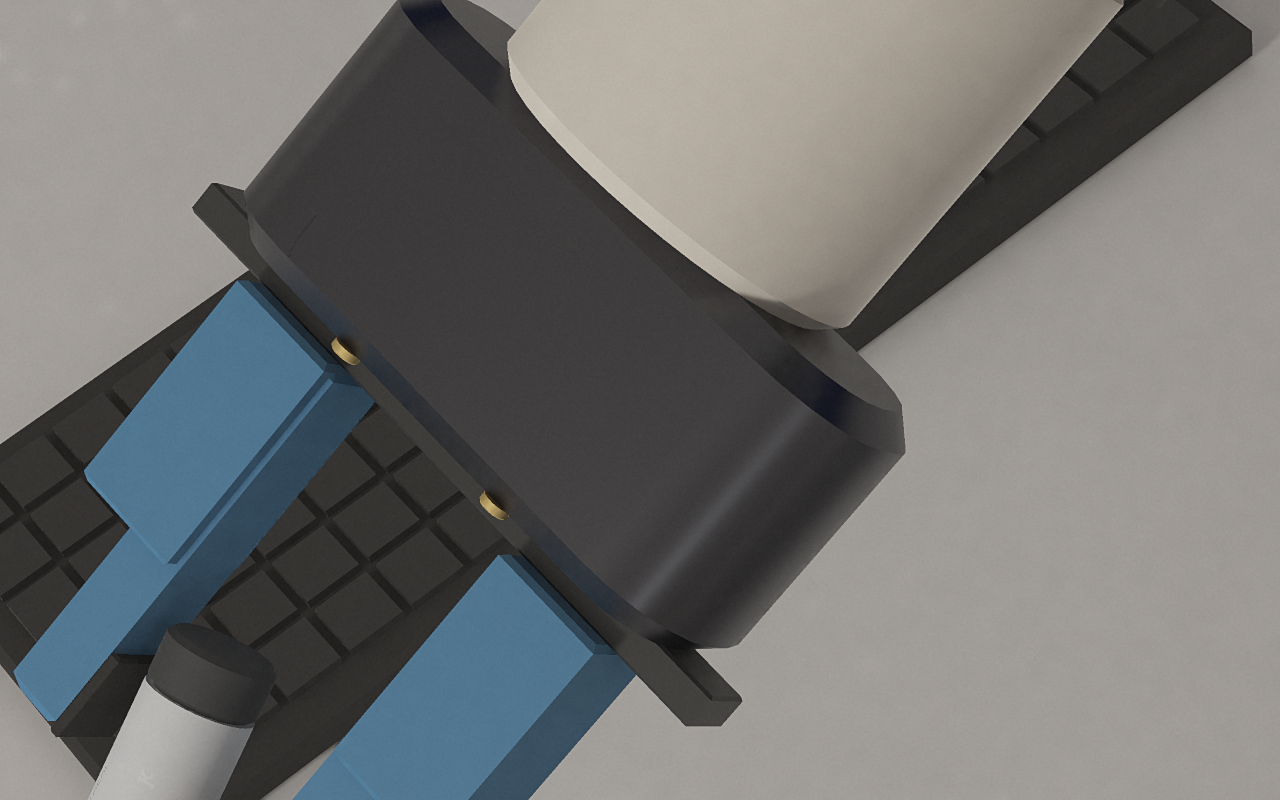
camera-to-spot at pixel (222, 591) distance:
34.1 inches
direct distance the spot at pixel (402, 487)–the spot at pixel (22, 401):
4.8 inches
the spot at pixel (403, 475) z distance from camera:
34.5 inches
